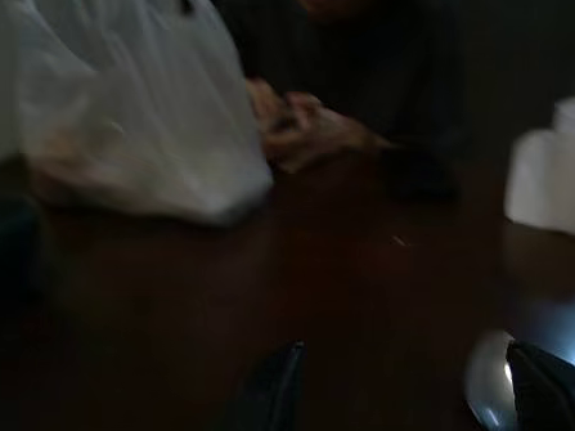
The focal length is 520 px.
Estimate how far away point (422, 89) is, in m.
0.828
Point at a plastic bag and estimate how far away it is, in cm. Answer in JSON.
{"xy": [129, 104], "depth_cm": 45.1}
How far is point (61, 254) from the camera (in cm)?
46.1
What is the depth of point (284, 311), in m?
0.384
